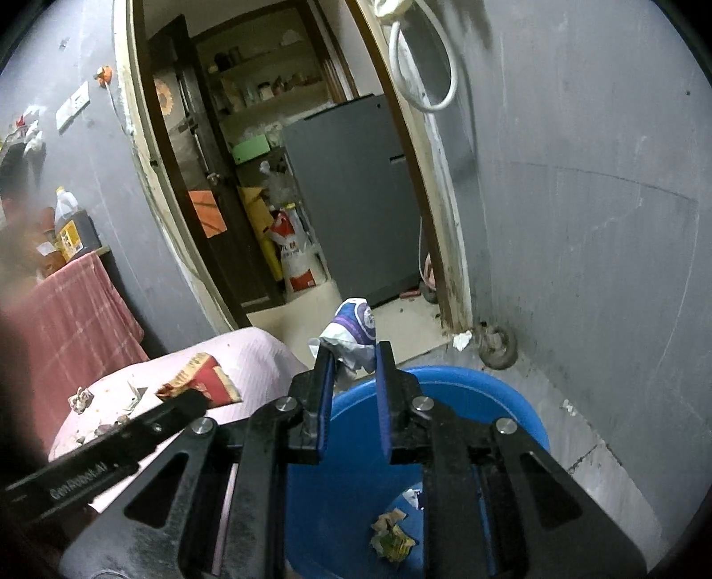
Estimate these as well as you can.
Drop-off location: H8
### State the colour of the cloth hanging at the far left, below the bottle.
The cloth is a reddish pink check.

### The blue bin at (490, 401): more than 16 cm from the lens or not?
Yes

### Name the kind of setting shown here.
Inside a home, by a doorway

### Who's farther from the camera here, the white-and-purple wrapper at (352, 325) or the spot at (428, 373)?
The spot at (428, 373)

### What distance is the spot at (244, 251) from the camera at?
143.1 cm

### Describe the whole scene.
A black gripper holds a crumpled wrapper over a round container with a few scraps inside. To the left, more litter lies on a cloth-covered surface. Behind, an open doorway leads to a room with cluttered shelves and a large grey appliance or cabinet.

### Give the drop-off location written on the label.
The drop-off location is H8.

